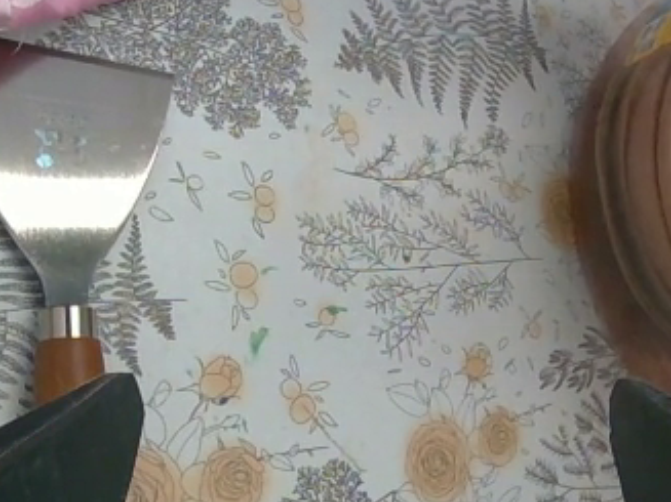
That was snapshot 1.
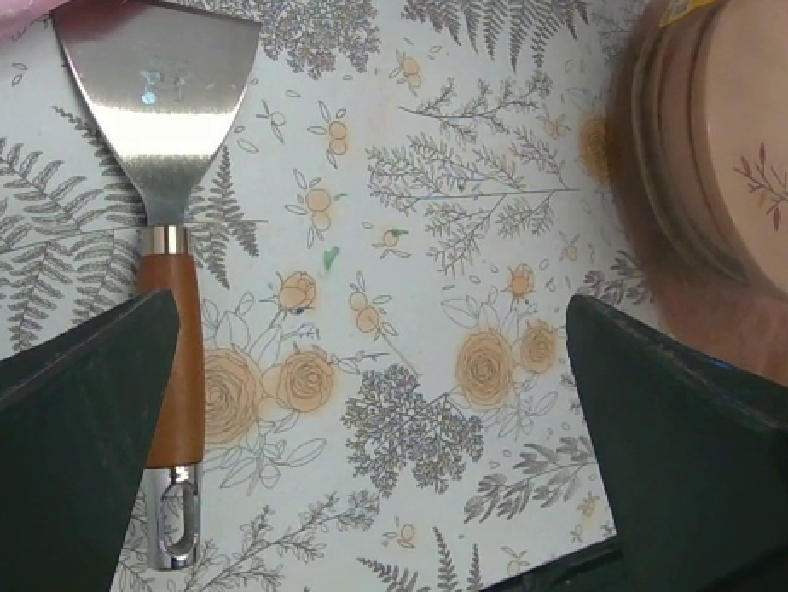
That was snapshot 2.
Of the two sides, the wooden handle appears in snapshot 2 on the left.
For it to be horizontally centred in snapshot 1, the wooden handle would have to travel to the right.
